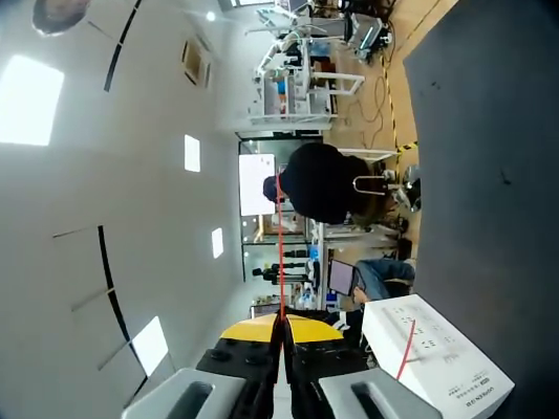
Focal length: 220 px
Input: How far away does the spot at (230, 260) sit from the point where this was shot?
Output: 531 centimeters or so.
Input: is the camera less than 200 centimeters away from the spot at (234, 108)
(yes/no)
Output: no
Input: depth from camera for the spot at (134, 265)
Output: 195 centimeters, roughly.
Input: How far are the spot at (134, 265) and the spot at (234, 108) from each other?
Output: 365 centimeters
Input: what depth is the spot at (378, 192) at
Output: The depth is 137 centimeters.
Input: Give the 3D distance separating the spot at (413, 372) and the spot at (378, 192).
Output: About 134 centimeters apart.
